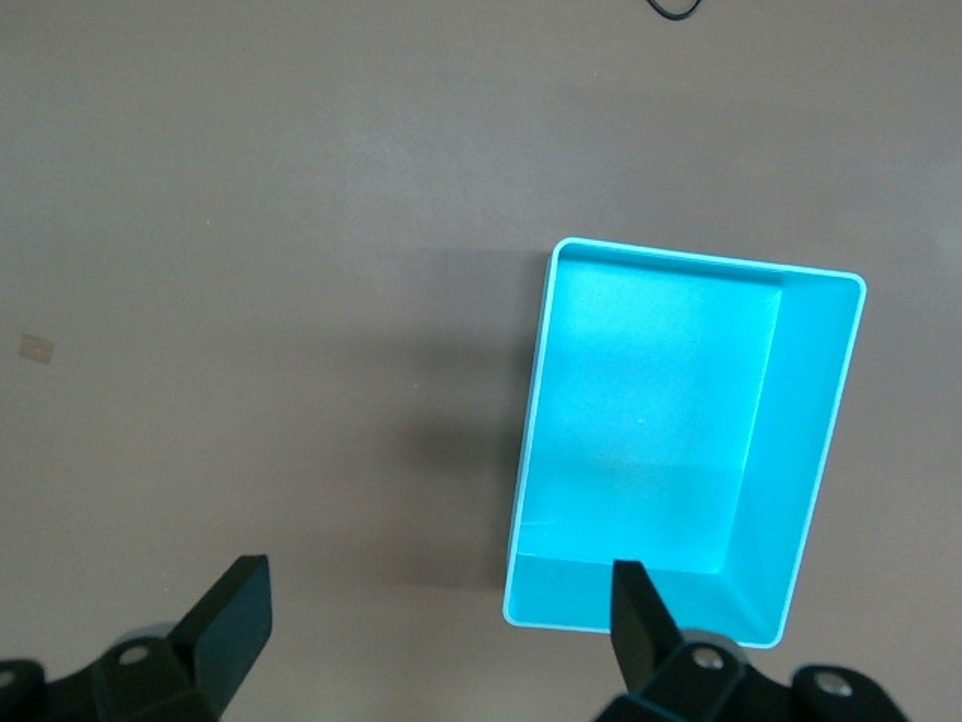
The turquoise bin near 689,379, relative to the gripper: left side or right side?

Right.

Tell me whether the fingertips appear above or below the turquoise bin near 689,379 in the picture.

Below.

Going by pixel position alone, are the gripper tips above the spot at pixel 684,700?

Yes.

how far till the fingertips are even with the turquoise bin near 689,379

~15.1 inches.

